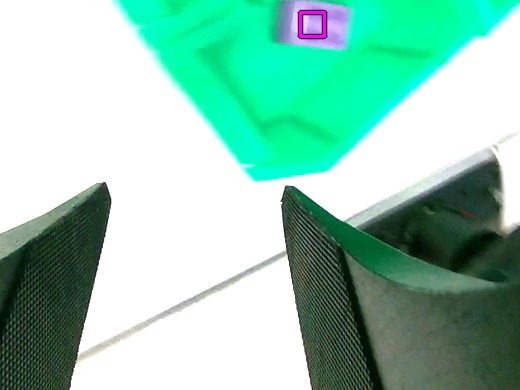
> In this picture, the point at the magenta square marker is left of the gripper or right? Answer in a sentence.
Measured against the claw, the point at the magenta square marker lies right.
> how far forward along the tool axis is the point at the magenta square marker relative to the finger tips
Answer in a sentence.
The remaining forward travel before the fingers are even with the point at the magenta square marker is 16.6 centimeters.
